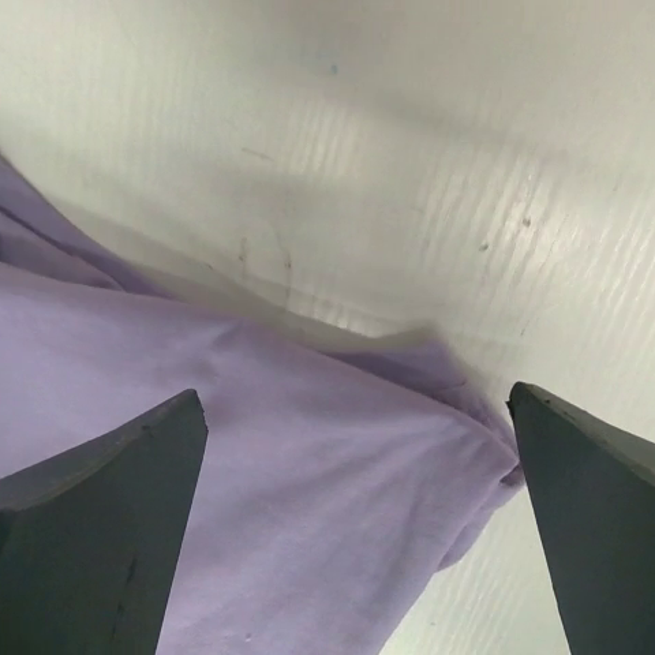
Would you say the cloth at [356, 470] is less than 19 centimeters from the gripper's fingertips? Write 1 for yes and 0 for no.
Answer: 1
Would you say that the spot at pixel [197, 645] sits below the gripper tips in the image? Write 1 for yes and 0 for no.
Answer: 1
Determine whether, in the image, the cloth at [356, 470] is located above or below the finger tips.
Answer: below
